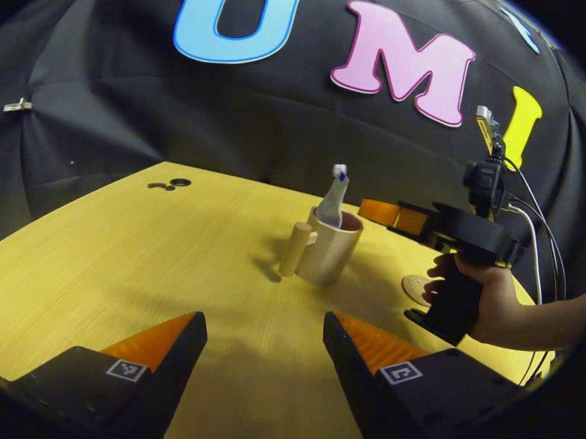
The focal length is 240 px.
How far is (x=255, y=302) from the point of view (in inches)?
10.13

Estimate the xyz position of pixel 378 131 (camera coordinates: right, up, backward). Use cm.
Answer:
(20.1, 22.6, -48.7)

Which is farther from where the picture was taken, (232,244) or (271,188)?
(271,188)

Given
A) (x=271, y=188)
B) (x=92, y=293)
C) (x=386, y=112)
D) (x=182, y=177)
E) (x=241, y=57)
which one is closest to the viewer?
(x=92, y=293)

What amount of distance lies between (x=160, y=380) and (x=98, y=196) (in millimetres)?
445

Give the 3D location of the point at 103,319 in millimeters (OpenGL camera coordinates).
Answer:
(-184, -117, -159)

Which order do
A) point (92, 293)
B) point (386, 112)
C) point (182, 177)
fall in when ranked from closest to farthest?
point (92, 293), point (386, 112), point (182, 177)

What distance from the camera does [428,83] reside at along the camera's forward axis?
39.1 cm

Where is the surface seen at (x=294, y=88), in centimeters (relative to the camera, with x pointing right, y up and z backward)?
(1.1, 32.1, -44.2)

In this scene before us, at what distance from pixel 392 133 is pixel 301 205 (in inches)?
11.47

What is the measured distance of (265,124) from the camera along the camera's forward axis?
0.51 meters

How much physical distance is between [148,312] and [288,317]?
154mm

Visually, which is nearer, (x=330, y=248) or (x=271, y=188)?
(x=330, y=248)

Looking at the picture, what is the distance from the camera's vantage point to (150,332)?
0.327 ft

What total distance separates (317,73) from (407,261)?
47.8 centimetres

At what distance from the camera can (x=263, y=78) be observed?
42.9cm

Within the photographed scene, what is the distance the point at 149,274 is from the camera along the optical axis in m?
0.24

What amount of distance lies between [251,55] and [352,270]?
1.722 feet

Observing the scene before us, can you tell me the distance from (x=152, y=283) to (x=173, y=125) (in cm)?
47.1

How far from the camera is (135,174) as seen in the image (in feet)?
1.54

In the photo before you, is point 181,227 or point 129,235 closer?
point 129,235

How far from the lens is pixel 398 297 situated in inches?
12.84

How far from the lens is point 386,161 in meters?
0.53
